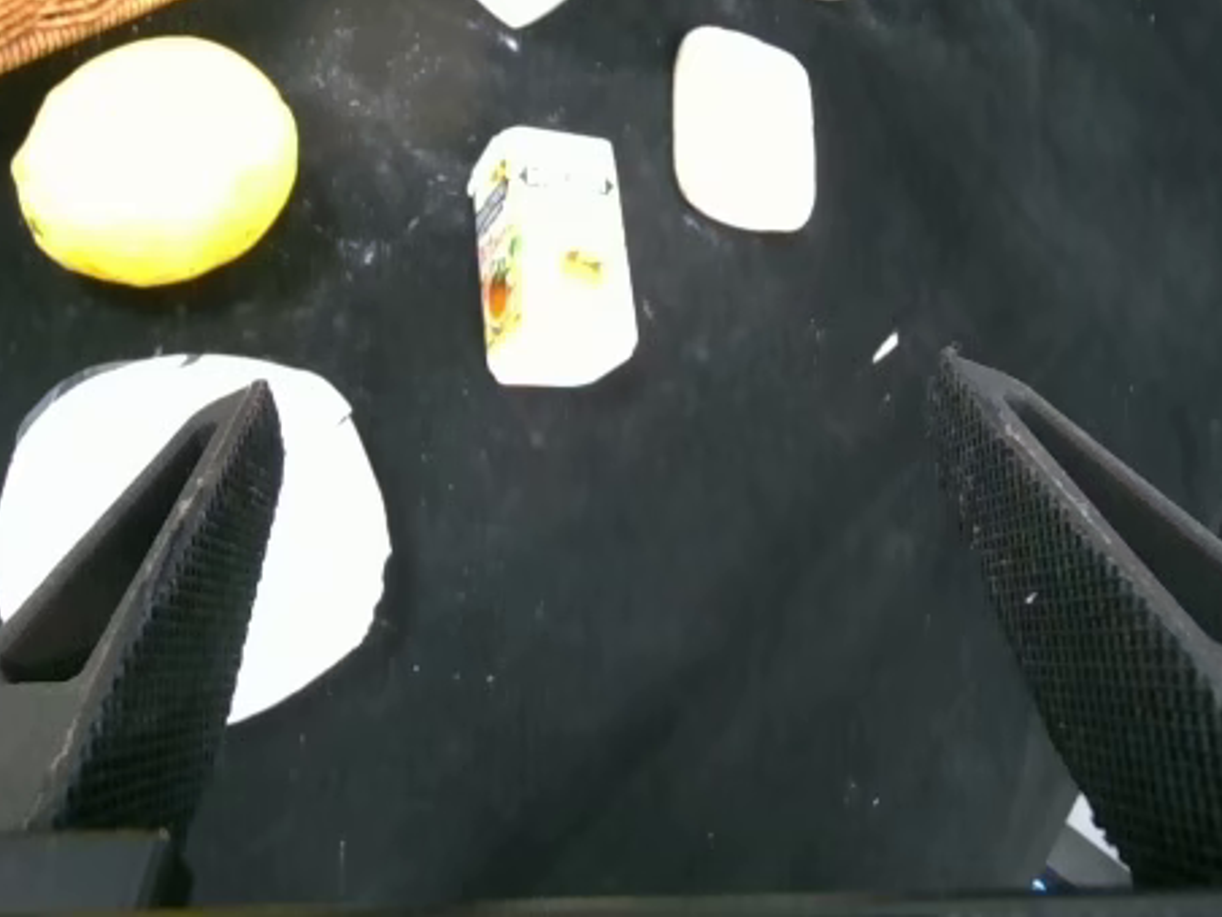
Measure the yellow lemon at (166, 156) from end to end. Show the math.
Real span ≈ 7.7 cm
Endpoints: (28, 226), (280, 100)
Span in the image = √((280 - 28)² + (226 - 100)²) = 282 px
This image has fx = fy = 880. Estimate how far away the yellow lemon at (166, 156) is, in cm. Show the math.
Depth = focal length · real span / span in the image = 880 · 7.7 / 282 = 24.0 cm
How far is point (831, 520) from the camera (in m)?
0.352
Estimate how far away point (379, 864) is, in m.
0.253
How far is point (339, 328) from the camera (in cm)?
29.4
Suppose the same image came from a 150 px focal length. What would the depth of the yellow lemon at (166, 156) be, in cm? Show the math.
Depth = focal length · real span / span in the image = 150 · 7.7 / 282 = 4.1 cm
